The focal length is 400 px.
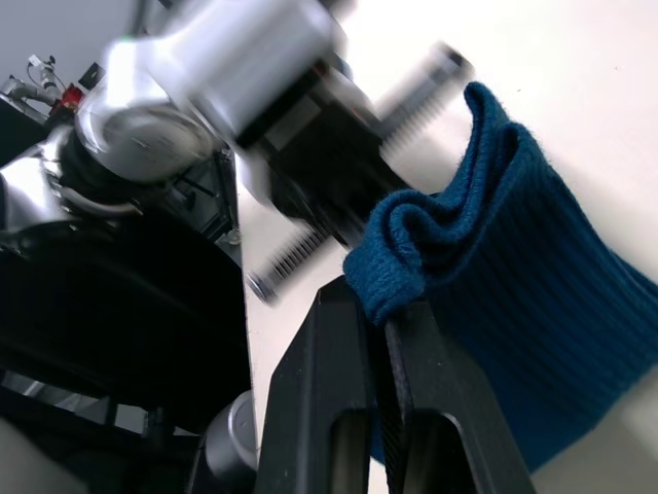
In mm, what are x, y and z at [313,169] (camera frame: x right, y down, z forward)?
(-5, -25, 132)

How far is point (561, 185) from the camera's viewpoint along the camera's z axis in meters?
0.089

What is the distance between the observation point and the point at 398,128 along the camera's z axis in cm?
13.4

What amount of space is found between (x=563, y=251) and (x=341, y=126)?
0.075m

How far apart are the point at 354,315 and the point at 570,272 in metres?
0.062

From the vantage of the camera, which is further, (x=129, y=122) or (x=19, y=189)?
(x=19, y=189)

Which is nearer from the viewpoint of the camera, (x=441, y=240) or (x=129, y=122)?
(x=441, y=240)

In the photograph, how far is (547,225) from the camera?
0.294 feet

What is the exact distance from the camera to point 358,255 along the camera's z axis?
8.1 centimetres

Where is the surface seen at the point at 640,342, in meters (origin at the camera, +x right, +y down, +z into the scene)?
(0.086, 0.026, 0.108)

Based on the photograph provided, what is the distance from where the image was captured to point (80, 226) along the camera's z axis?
265 mm

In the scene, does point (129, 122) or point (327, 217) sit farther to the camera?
point (129, 122)

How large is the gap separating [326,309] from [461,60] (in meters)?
0.108

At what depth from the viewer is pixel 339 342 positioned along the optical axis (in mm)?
65

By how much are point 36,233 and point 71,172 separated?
0.048 meters

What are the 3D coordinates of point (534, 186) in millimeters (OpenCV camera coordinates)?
(44, -13, 85)

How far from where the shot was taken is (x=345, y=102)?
13.1cm

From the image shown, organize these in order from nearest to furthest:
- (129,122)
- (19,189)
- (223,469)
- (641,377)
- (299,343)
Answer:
(299,343) < (641,377) < (129,122) < (19,189) < (223,469)

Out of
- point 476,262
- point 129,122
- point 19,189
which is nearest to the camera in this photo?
point 476,262

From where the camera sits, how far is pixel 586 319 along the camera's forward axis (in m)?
0.105

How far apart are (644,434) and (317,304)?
4.08 inches

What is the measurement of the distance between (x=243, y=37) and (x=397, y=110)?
2.32 inches

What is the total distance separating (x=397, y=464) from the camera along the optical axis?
0.206 feet
